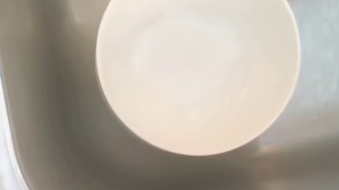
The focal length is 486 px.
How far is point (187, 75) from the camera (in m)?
0.389
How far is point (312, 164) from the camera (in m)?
0.447
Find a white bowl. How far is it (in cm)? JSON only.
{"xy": [198, 53], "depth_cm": 38.8}
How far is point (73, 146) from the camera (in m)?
0.441
